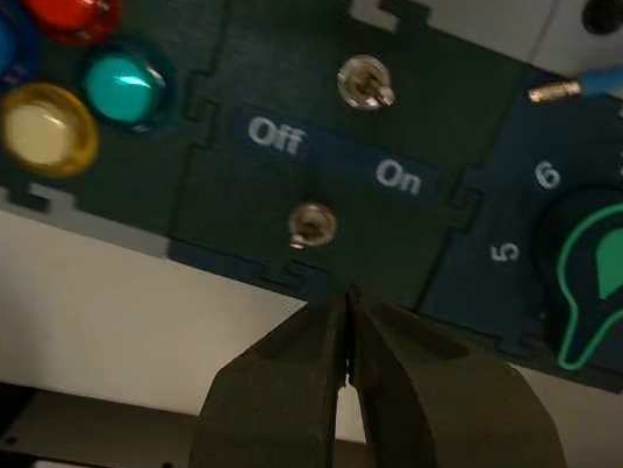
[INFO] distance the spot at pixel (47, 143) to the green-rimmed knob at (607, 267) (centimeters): 19.6
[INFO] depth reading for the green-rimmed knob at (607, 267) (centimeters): 16.8
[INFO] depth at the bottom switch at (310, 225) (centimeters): 18.5
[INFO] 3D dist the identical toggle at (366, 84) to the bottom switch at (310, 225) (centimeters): 5.4
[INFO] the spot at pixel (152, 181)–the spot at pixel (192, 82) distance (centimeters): 3.9
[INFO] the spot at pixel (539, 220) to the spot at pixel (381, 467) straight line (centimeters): 11.9
